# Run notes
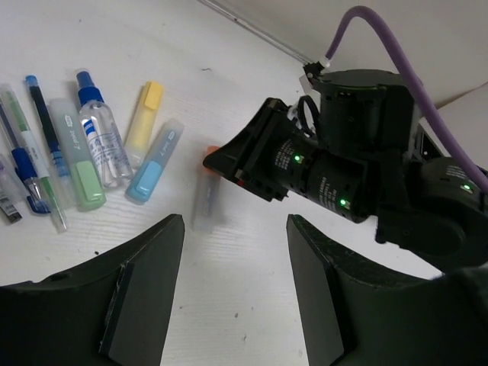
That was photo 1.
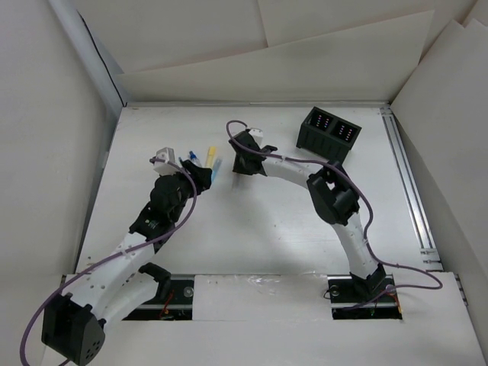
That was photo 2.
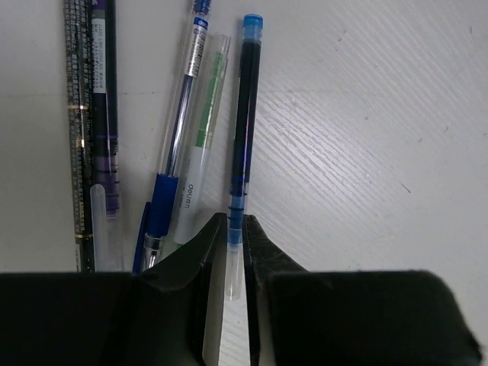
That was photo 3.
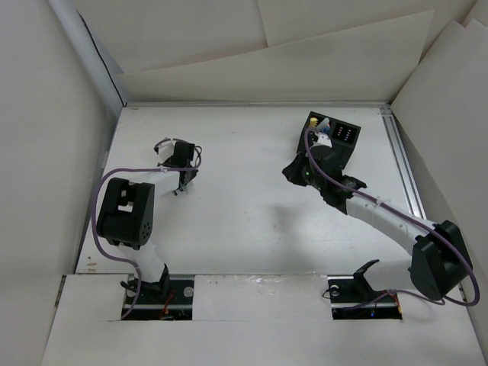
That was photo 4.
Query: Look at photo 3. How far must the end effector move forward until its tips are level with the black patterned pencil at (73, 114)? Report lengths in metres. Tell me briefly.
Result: Around 0.023 m forward.
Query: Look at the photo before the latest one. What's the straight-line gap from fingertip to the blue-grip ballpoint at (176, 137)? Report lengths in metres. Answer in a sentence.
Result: The fingertips are 0.049 m from the blue-grip ballpoint at (176, 137).
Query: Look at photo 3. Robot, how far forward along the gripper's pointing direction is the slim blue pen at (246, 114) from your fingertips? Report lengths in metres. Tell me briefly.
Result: Approximately 0.036 m.
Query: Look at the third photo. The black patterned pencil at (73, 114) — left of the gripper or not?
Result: yes
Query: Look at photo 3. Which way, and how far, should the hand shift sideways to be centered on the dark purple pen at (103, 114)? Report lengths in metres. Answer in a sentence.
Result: I'd say 0.056 m to the left.
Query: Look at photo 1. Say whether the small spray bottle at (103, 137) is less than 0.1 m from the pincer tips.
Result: no
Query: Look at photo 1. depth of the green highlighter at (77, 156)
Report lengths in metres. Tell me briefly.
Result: 0.290 m or so.
